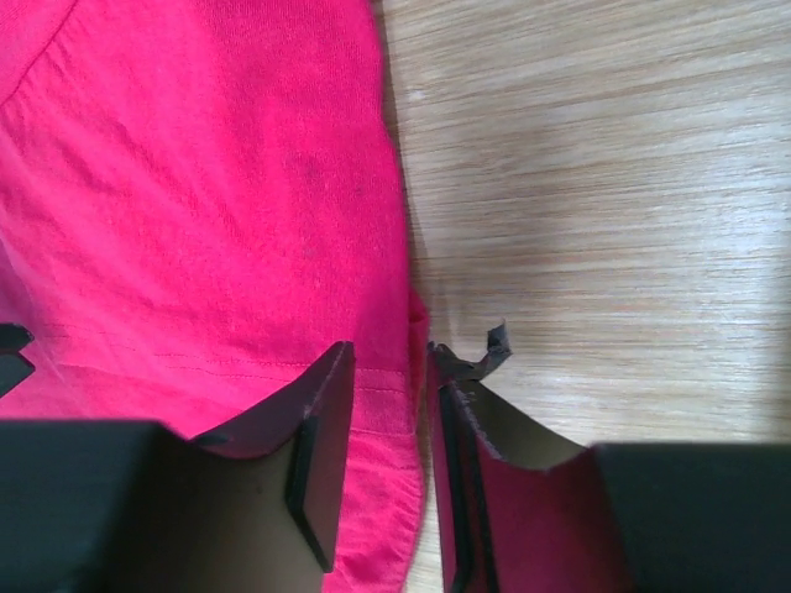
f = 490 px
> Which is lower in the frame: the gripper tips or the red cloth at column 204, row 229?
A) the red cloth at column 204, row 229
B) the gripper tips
B
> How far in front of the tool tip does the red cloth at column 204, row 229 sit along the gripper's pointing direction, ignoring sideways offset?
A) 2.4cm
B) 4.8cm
B
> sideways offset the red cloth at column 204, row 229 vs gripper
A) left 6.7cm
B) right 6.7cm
A
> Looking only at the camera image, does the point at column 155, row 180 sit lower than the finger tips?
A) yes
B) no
B
